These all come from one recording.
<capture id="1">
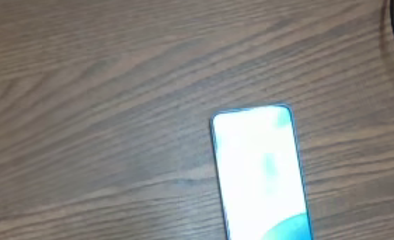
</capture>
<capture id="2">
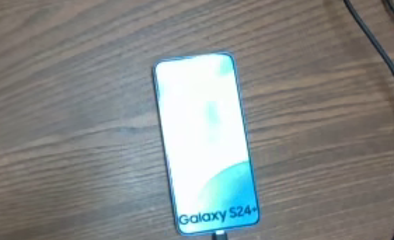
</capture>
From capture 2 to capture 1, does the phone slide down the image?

Yes.

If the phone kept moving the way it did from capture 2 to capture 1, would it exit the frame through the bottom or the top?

The bottom.

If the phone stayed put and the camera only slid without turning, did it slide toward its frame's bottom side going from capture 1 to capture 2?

Yes.

